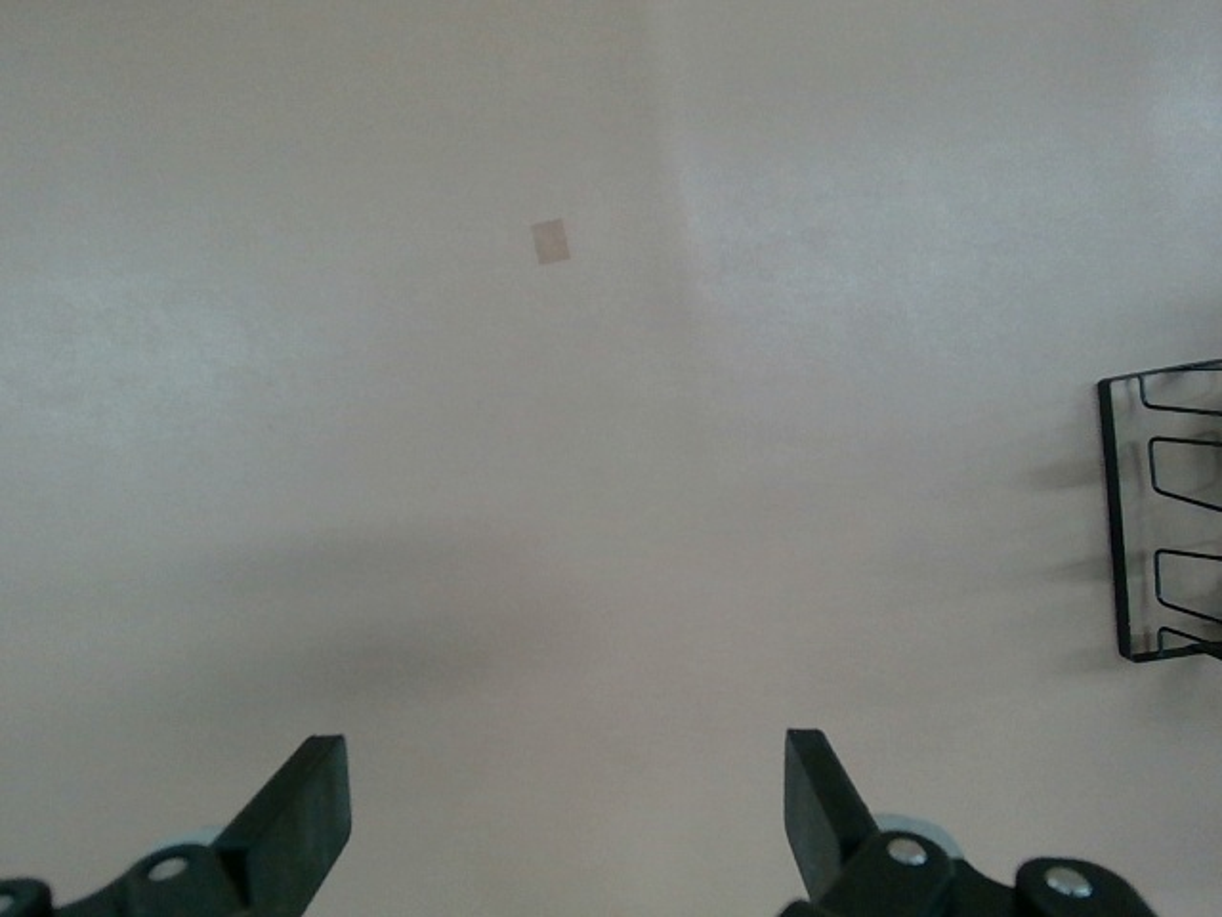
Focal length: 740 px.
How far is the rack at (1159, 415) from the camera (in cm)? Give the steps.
Real size ~ 22.9 cm
Edges: (1159, 369), (1159, 658)
Size in the image = 658 - 369 = 289 px
Distance from the camera = focal length * real size / size in the image = 740 * 22.9 / 289 = 58.6 cm
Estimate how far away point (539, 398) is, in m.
0.56
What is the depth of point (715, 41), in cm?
53.2
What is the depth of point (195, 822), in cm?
59.1
